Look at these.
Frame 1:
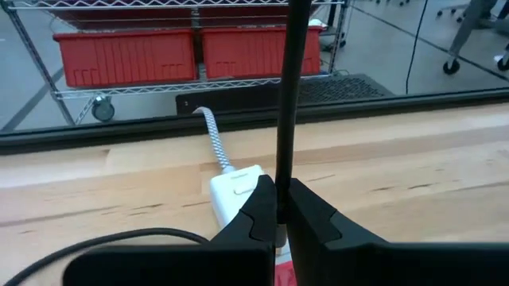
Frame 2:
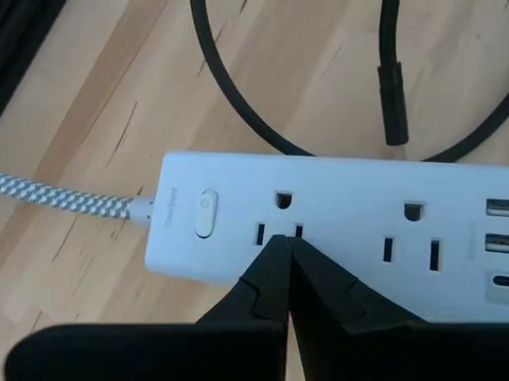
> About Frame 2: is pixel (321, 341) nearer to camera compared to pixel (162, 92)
Yep.
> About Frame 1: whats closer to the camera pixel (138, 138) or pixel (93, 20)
pixel (138, 138)
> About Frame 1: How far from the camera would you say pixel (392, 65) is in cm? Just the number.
233.3
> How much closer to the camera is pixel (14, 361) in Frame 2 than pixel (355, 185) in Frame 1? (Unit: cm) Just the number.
22.8
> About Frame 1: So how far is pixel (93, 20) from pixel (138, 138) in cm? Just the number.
102.7
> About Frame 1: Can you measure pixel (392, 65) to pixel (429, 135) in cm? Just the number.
235.8
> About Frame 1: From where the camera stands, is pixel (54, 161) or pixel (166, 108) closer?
pixel (54, 161)
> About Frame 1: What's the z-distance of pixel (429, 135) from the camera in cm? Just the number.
32.9
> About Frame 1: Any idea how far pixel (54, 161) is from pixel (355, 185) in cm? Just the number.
32.6
